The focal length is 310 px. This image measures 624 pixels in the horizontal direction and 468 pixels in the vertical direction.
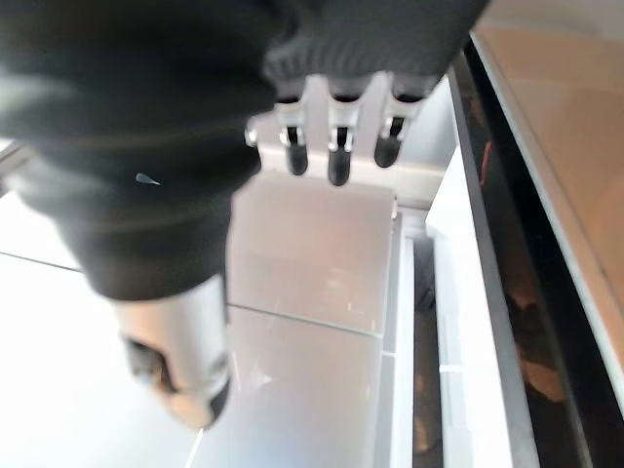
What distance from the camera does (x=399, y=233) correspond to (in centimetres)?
70.1

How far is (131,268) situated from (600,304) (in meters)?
0.184

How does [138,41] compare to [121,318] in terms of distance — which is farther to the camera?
[121,318]

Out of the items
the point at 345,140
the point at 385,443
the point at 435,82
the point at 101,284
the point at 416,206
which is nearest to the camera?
the point at 101,284

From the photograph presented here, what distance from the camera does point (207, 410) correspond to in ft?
0.279

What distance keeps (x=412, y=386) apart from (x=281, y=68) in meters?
0.544

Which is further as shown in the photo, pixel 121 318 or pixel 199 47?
pixel 121 318

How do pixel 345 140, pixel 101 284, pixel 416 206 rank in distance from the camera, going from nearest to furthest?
pixel 101 284 < pixel 345 140 < pixel 416 206

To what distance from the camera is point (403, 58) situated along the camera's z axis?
7.5 cm

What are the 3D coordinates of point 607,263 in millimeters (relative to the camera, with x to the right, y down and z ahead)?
(153, 6, 152)

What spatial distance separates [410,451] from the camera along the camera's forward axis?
17.19 inches

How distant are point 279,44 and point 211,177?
0.030m

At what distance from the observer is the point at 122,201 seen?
0.058 metres

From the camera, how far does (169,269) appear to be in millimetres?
67

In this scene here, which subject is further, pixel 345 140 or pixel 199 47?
pixel 345 140

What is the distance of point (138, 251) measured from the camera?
0.064m

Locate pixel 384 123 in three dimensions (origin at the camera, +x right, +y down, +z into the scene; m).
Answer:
(0.041, -0.060, 0.146)

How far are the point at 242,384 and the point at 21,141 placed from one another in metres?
0.470

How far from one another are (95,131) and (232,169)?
2.4cm

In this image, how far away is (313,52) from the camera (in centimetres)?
6.9

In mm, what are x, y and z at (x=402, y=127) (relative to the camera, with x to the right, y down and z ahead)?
(49, -58, 146)

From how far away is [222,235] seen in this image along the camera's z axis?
7.2cm
